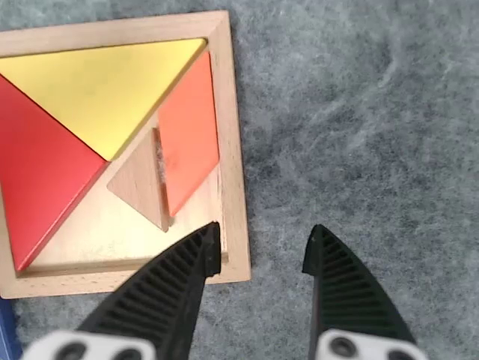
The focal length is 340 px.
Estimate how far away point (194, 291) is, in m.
0.102
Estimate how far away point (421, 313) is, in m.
0.173
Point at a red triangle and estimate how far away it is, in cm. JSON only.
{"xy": [41, 169], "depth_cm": 16.4}
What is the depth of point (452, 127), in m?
0.162
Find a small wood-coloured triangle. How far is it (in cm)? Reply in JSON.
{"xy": [143, 184], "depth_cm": 16.4}
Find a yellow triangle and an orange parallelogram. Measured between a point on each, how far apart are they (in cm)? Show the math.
Yellow triangle: pixel (101, 83), depth: about 15.7 cm
Orange parallelogram: pixel (191, 138), depth: about 16.0 cm
Offset in the image plane: about 4.8 cm
Depth offset = 16.0 - 15.7 = 0.3 cm
Distance = sqrt(offset in the image plane^2 + depth offset^2) = sqrt(4.8^2 + 0.3^2) = 4.8 cm
